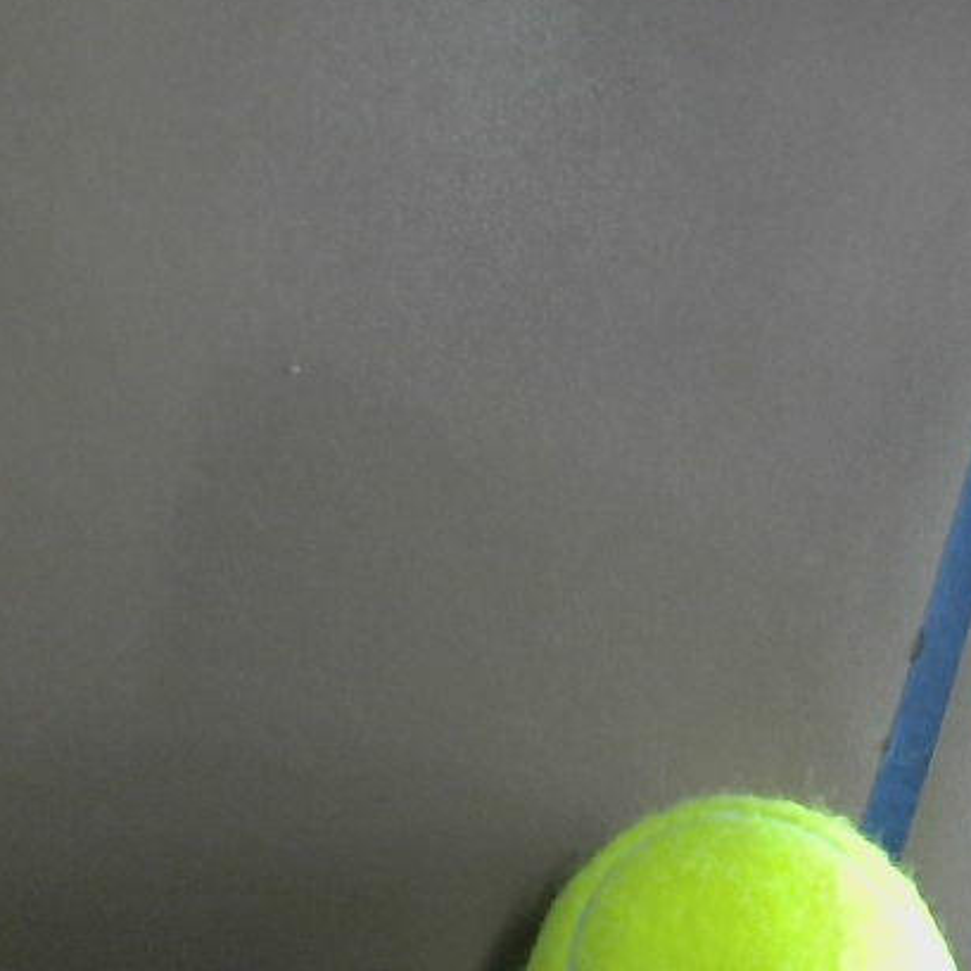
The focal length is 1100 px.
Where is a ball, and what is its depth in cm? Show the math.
Position in the image: (730, 881)
Edge pixels: (570, 883), (910, 883)
Apparent size = 910 − 570 = 340 px
Physical size ≈ 5.0 cm
Depth = focal length × physical size ÷ apparent size = 1100 × 5.0 ÷ 340 = 16.2 cm
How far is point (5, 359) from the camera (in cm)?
18.3
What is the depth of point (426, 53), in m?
0.21
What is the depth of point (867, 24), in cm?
23.5
